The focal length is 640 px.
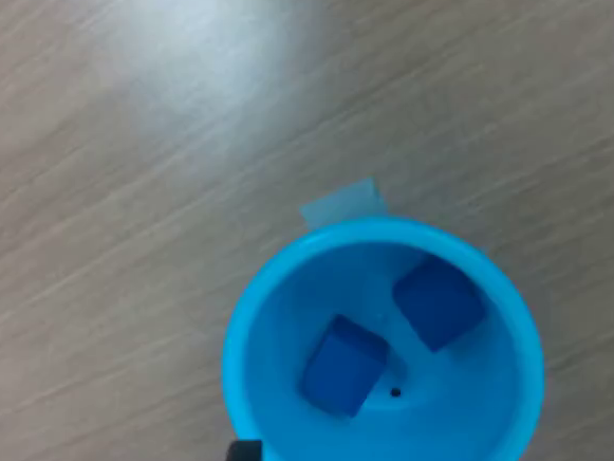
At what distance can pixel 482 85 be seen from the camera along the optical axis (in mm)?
253

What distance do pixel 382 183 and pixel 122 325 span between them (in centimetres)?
13.2

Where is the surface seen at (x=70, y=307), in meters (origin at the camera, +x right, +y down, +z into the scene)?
(-0.106, 0.034, 0.294)

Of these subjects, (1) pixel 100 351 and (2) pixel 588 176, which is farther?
(1) pixel 100 351

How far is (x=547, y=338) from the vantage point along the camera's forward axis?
26.7cm

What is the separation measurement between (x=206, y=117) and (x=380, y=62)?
0.075 metres

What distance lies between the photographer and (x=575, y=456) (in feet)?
0.896

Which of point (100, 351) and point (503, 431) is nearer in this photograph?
point (503, 431)

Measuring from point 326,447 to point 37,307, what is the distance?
5.86 inches

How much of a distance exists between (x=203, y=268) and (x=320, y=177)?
65mm

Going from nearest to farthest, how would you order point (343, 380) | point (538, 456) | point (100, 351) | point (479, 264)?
point (479, 264) < point (343, 380) < point (538, 456) < point (100, 351)

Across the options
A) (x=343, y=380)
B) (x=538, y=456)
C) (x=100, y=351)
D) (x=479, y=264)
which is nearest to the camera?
(x=479, y=264)

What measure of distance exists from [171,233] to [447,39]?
0.457 feet

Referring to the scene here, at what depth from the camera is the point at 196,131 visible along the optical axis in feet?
0.893

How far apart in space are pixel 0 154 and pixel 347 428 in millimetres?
188

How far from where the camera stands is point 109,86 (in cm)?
27.4

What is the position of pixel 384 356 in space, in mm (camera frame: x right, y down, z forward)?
(31, 50, 256)

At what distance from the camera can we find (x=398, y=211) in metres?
0.266

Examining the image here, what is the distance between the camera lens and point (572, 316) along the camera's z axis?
26.4cm

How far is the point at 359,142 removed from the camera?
0.264 meters

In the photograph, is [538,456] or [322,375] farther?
[538,456]

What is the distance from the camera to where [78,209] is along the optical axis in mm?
286

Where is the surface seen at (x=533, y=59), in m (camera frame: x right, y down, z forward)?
(0.087, -0.066, 0.249)
